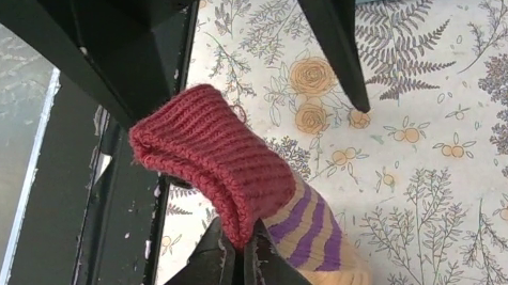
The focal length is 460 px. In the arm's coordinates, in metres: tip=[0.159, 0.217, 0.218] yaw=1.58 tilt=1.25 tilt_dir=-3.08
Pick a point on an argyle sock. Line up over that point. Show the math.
Argyle sock: pixel (196, 144)
Where the gripper would land: (240, 227)
Gap right in the image ≈ -0.006 m
Gap up in the image ≈ 0.014 m
Image right, in the arm's axes = (cos(yaw), sin(yaw)) = (cos(1.58), sin(1.58)) = (-0.009, 1.000)
Image up, in the arm's axes = (-sin(yaw), cos(yaw)) = (-1.000, -0.009)
Move = gap right · image right + gap up · image up = -0.006 · (-0.009, 1.000) + 0.014 · (-1.000, -0.009) = (-0.014, -0.006) m
Goal = tip + move = (0.159, 0.217) + (-0.014, -0.006) = (0.145, 0.211) m
Length of the move = √((-0.014)² + (-0.006)²) = 0.015 m
Lined up before moving (within 0.02 m)? 0.015 < 0.02, so yes
